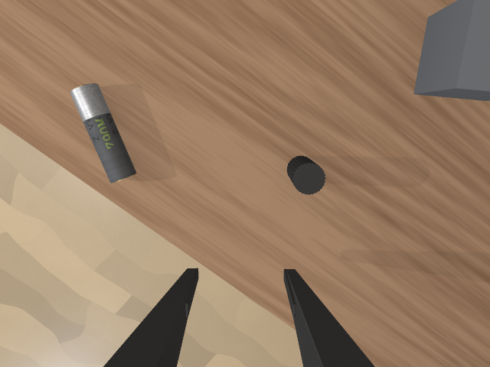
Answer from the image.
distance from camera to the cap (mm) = 155
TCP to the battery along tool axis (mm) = 27
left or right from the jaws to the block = right
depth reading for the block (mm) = 140
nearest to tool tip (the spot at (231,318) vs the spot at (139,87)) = spot at (231,318)
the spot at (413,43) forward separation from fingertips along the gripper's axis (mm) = 36
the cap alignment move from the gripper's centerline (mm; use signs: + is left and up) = -30, 45
